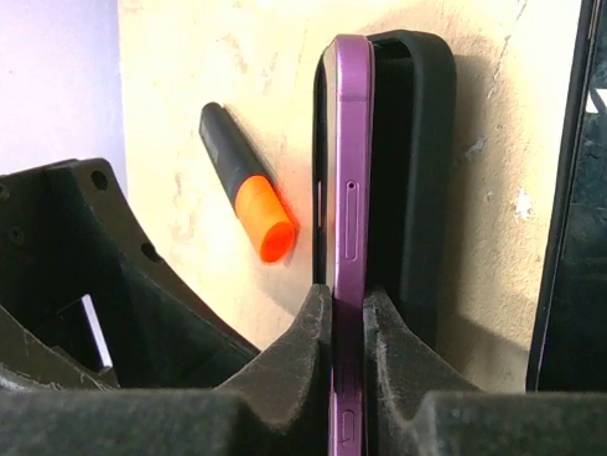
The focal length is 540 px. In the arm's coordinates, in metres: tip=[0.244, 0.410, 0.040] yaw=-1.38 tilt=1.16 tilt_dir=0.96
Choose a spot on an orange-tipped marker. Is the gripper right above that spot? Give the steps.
Orange-tipped marker: pixel (245, 180)
Where the gripper would land: (432, 282)
Error right in the picture ≈ -0.110 m
Error up in the picture ≈ 0.026 m
Picture right, in the arm's axes = (cos(yaw), sin(yaw)) = (cos(-1.38), sin(-1.38)) = (0.190, -0.982)
Picture up, in the arm's axes = (-sin(yaw), cos(yaw)) = (0.982, 0.190)
Move = error right × picture right + error up × picture up = -0.110 × (0.190, -0.982) + 0.026 × (0.982, 0.190) = (0.005, 0.113) m
Target = tip + move = (0.244, 0.410) + (0.005, 0.113) = (0.249, 0.523) m
Distance to move = √(0.005² + 0.113²) = 0.113 m
Lined up (within 0.02 m)? 0.113 ≥ 0.02, so no
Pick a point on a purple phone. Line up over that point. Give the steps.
Purple phone: pixel (347, 62)
Where the gripper would land: (432, 282)
Error right in the picture ≈ 0.021 m, ignoring height (the point only appears left of the landing spot because of the viewpoint)
Error up in the picture ≈ 0.059 m
Picture right, in the arm's axes = (cos(yaw), sin(yaw)) = (cos(-1.38), sin(-1.38)) = (0.190, -0.982)
Picture up, in the arm's axes = (-sin(yaw), cos(yaw)) = (0.982, 0.190)
Move = error right × picture right + error up × picture up = 0.021 × (0.190, -0.982) + 0.059 × (0.982, 0.190) = (0.062, -0.009) m
Target = tip + move = (0.244, 0.410) + (0.062, -0.009) = (0.306, 0.401) m
Distance to move = √(0.062² + (-0.009)²) = 0.063 m
Lined up already (within 0.02 m)? 0.063 ≥ 0.02, so no
